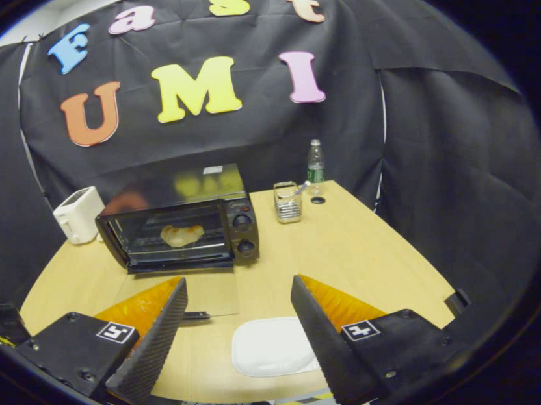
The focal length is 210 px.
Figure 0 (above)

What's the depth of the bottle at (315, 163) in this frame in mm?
714

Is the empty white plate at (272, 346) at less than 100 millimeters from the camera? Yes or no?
no

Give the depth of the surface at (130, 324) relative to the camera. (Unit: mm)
65

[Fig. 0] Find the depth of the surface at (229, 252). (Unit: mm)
442

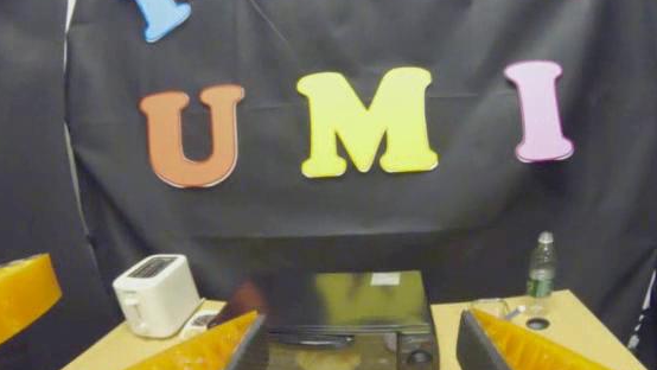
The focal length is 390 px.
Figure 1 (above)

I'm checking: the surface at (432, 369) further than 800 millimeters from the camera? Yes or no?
no

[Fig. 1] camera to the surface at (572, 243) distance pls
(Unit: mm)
893

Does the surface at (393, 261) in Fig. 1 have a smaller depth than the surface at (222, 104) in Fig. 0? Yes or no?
no

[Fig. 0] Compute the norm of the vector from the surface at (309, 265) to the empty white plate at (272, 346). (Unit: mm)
223

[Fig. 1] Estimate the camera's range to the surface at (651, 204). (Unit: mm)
831

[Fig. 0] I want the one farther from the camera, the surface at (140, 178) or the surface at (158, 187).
surface at (140, 178)

